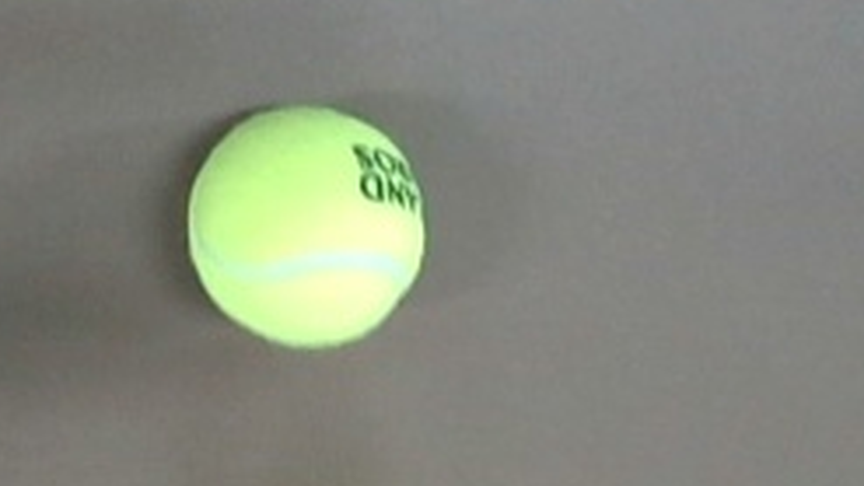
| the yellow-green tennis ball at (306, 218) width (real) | 66mm. |
